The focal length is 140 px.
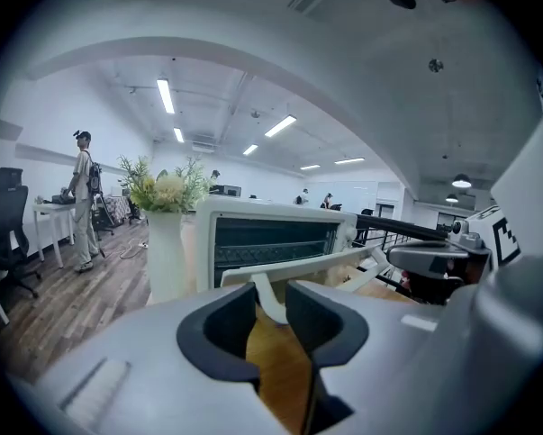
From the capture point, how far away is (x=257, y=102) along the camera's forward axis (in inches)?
102.10

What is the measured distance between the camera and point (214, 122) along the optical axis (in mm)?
3426

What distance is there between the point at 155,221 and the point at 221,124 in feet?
14.49

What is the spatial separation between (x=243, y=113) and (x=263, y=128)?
37.30 inches

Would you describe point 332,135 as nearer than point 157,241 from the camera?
No

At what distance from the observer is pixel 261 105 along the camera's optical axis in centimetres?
272.9

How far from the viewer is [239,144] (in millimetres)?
4919

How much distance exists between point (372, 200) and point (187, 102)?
6.45m

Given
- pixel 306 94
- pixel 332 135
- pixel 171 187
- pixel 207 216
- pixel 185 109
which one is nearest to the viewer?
pixel 207 216

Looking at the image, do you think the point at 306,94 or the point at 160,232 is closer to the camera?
the point at 160,232

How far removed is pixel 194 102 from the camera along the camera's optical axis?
236.2 centimetres

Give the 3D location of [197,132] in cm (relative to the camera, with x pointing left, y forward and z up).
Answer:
(259.8, 397.9, 297.8)

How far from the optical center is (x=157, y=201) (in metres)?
0.19

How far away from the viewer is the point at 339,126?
307.9cm

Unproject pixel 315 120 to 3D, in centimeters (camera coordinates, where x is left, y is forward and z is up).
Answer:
(-117.1, 306.3, 259.3)

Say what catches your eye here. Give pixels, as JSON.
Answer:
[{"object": "door handle", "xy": [269, 298]}, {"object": "distant standing person", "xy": [82, 201]}]

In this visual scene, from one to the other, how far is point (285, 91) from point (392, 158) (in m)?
2.47

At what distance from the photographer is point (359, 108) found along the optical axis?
3.873 feet
